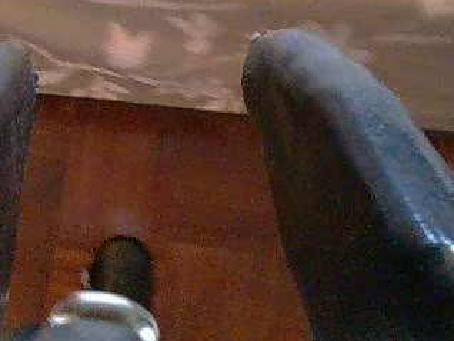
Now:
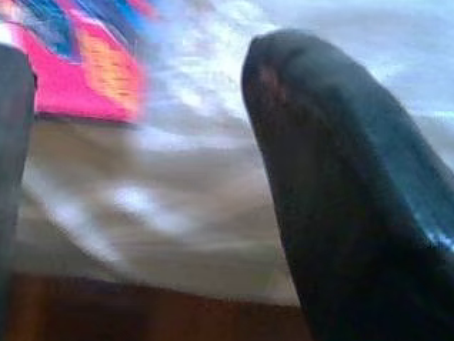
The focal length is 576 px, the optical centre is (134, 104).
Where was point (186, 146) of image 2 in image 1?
out of view
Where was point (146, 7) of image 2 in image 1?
out of view
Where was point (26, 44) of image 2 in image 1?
out of view
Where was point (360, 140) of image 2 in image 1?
on the gripper
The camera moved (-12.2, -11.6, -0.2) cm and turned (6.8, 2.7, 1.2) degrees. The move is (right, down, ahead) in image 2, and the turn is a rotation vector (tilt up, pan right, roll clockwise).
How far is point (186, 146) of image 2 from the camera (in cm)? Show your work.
Same point in image 1: out of view, so can't triangulate
Depth by eye ~ 28.9 cm
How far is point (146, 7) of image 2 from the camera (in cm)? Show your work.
Same point in image 1: out of view, so can't triangulate
Depth by eye ~ 27.9 cm
